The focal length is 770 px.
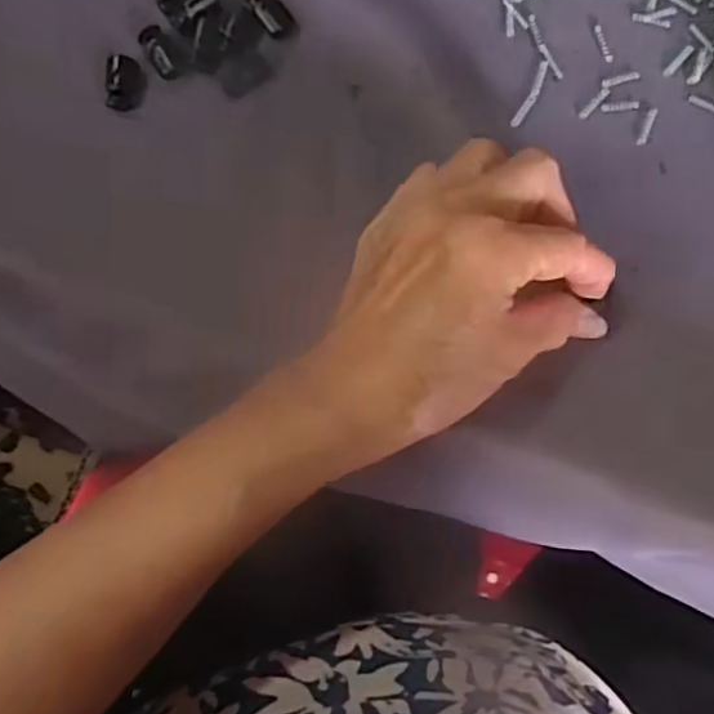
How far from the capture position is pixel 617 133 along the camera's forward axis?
326 mm

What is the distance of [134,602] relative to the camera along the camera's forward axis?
261 mm

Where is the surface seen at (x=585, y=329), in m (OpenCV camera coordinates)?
(0.093, -0.011, 0.308)

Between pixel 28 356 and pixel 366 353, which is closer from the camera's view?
pixel 366 353

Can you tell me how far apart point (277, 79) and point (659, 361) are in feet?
0.655

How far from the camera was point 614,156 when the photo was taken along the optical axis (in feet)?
1.069

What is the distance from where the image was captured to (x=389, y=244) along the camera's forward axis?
0.277 m

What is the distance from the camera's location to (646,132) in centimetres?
32.6

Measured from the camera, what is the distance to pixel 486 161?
29.2 centimetres

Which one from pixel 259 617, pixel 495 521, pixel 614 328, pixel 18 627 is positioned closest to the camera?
pixel 18 627

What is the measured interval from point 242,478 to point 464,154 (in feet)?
0.484

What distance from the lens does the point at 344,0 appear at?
12.84 inches

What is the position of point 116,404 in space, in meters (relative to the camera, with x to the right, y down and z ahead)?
(-0.101, 0.020, 0.329)

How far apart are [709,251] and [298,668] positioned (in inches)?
10.15

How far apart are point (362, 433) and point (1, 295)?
0.552 ft

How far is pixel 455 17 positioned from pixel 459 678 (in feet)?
0.948

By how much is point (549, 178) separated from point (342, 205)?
0.086m

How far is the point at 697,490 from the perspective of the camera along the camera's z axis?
327 mm

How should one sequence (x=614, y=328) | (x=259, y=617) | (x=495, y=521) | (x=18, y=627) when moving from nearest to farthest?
(x=18, y=627), (x=614, y=328), (x=495, y=521), (x=259, y=617)

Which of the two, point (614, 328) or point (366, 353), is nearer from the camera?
point (366, 353)

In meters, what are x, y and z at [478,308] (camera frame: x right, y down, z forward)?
(0.041, -0.016, 0.259)

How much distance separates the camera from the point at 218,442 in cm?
27.6

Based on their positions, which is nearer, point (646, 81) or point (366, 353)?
point (366, 353)
